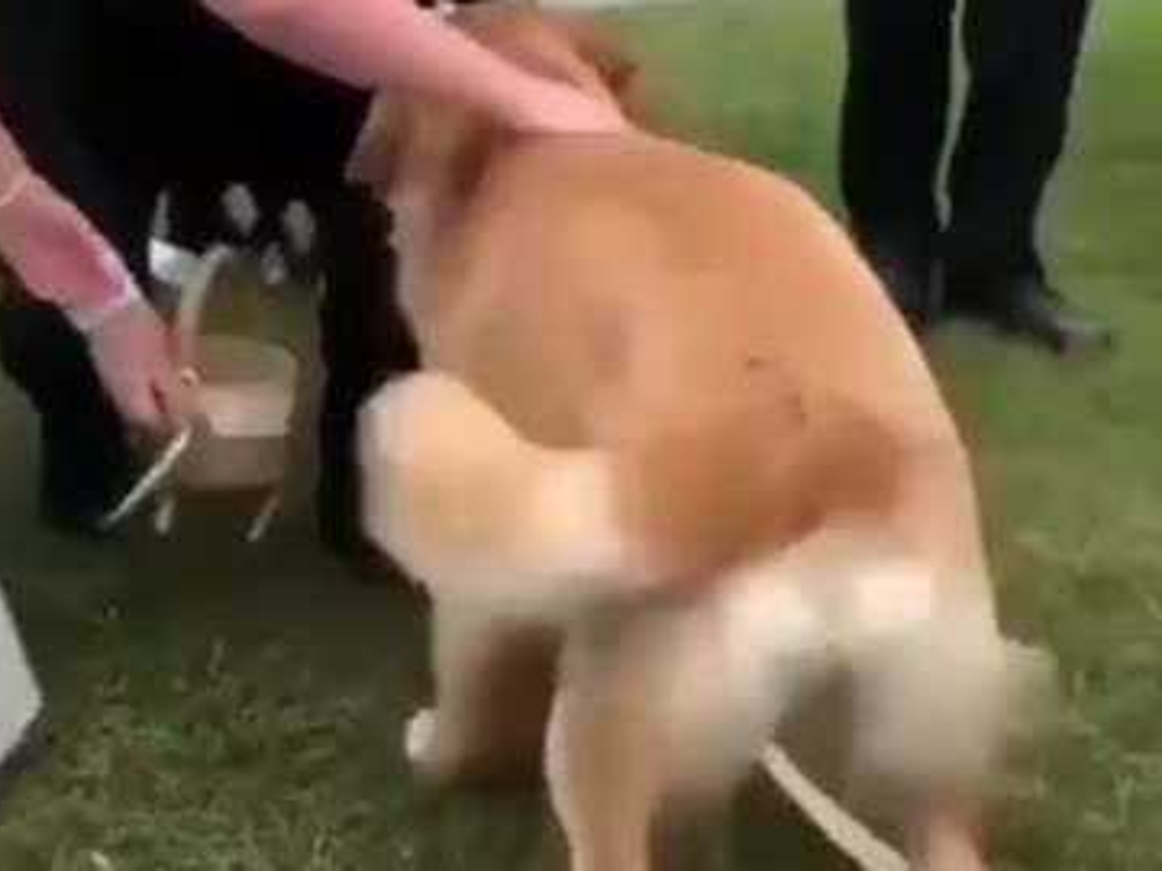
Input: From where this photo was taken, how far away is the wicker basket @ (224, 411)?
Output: 4.64 m
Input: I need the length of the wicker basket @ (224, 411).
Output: 0.28 m
